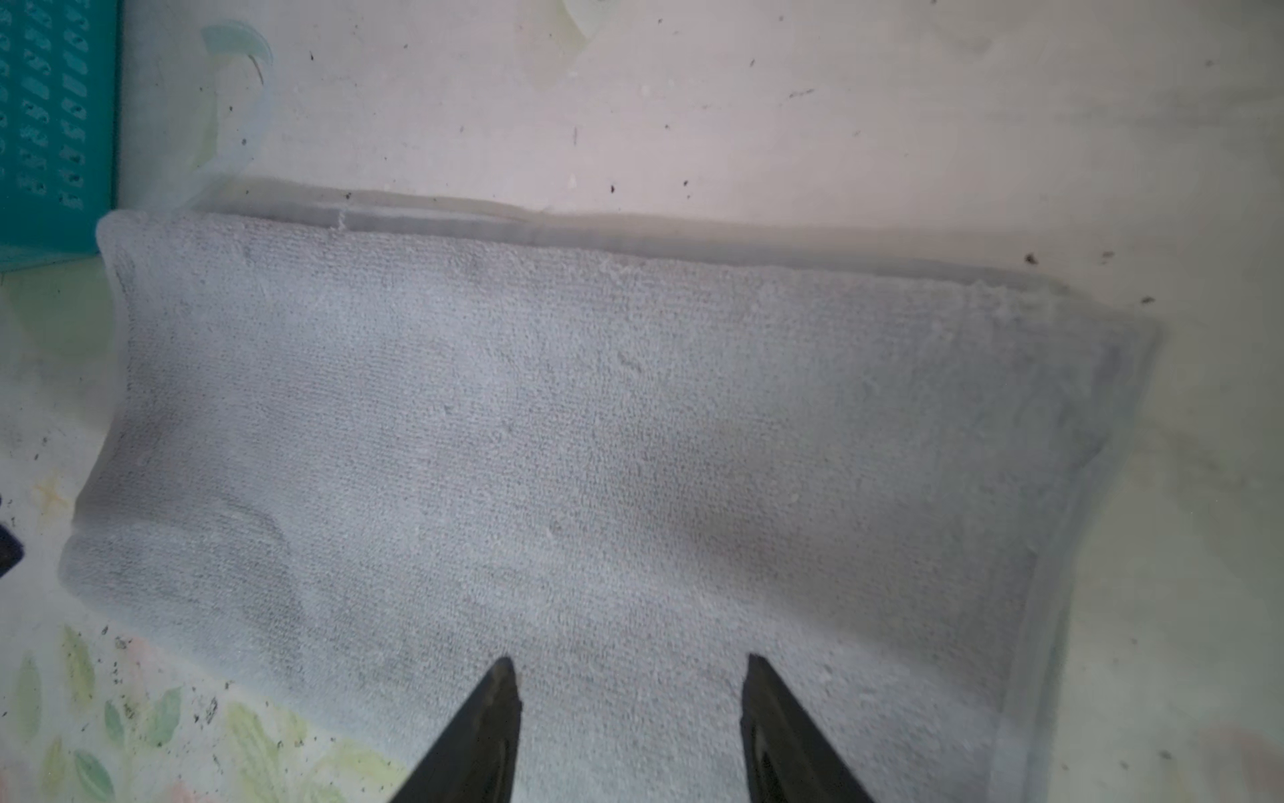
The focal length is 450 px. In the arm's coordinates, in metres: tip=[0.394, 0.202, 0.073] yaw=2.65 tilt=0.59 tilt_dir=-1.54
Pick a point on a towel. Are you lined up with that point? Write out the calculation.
Towel: pixel (590, 452)
Where the gripper would land: (669, 608)
Gap right in the picture ≈ -0.024 m
Gap up in the picture ≈ 0.044 m
Picture right, in the arm's axes = (cos(yaw), sin(yaw)) = (cos(2.65), sin(2.65)) = (-0.882, 0.472)
Picture up, in the arm's axes = (-sin(yaw), cos(yaw)) = (-0.472, -0.882)
Move = gap right * picture right + gap up * picture up = -0.024 * (-0.882, 0.472) + 0.044 * (-0.472, -0.882) = (0.000, -0.050) m
Target = tip + move = (0.394, 0.202) + (0.000, -0.050) = (0.394, 0.152) m
Distance to move = sqrt(0.000^2 + (-0.050)^2) = 0.050 m
Lined up (within 0.02 m)? 0.050 >= 0.02, so no
